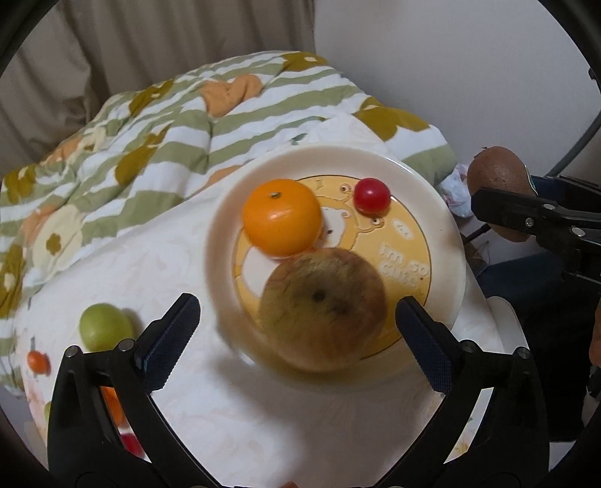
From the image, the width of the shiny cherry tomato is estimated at 33 millimetres.
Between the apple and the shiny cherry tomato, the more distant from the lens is the shiny cherry tomato.
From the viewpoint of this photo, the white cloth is 130 millimetres away.
